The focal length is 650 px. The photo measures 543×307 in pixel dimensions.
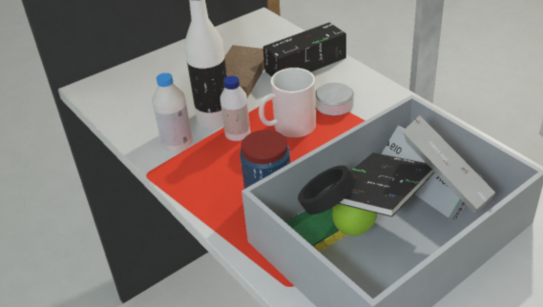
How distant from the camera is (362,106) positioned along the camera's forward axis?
1412 millimetres

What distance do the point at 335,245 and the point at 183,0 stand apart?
812mm

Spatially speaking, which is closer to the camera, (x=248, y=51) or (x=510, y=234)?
(x=510, y=234)

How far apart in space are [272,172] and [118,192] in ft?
2.71

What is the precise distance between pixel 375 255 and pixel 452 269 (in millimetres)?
144

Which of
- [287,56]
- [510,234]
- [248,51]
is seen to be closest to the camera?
[510,234]

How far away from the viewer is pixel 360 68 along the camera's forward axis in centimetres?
153.0

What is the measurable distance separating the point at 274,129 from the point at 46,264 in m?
1.17

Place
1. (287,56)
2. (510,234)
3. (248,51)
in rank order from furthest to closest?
(248,51)
(287,56)
(510,234)

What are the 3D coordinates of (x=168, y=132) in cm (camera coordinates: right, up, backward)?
(-20.2, 4.3, -130.1)

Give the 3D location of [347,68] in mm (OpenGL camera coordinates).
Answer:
(182, 203, -1533)

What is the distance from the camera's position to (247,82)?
1458 mm

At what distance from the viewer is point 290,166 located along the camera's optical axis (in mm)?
1093

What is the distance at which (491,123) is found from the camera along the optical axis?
8.482 feet

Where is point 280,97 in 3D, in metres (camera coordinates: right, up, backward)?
(0.017, 0.111, -1.290)

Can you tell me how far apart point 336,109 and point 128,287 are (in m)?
0.99

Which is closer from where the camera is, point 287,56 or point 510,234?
point 510,234

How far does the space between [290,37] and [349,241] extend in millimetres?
594

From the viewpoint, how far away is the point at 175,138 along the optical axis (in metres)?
1.31

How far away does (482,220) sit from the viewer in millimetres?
968

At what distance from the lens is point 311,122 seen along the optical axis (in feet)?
4.39

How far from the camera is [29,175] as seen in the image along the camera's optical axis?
99.42 inches
